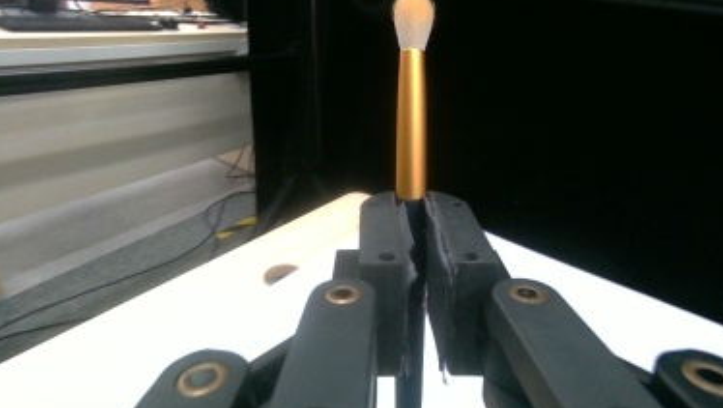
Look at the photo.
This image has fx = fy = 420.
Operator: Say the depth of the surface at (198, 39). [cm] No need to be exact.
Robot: It's about 138 centimetres away.
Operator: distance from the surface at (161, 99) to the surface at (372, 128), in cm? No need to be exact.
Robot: I'd say 72 centimetres.
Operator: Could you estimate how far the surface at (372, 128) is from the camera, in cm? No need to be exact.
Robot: Approximately 136 centimetres.
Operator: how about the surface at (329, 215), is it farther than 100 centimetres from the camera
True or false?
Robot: False.
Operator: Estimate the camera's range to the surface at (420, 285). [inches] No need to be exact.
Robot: It's roughly 4 inches from the lens.
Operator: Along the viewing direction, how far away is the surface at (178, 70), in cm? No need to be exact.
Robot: 101 centimetres from the camera.
